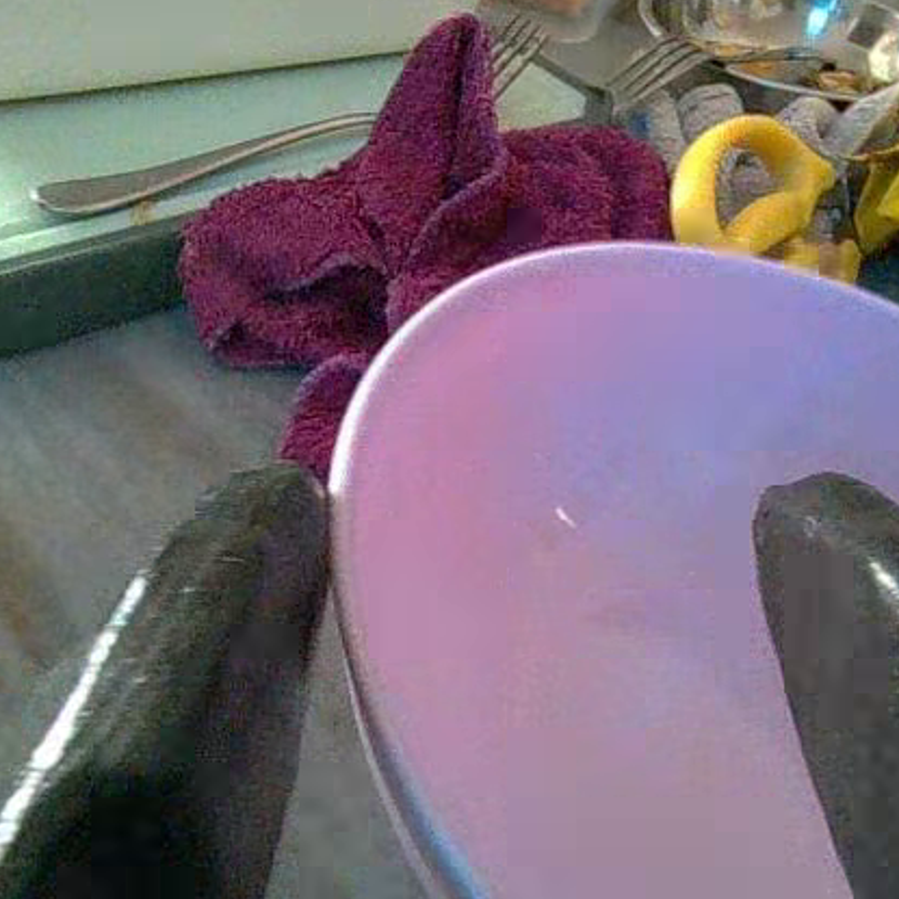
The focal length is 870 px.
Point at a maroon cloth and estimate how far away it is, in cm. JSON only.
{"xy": [302, 269], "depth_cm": 21.5}
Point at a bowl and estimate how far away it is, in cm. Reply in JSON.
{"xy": [869, 46], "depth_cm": 37.0}
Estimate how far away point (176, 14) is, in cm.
26.4
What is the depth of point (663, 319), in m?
0.154
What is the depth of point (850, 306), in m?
0.155
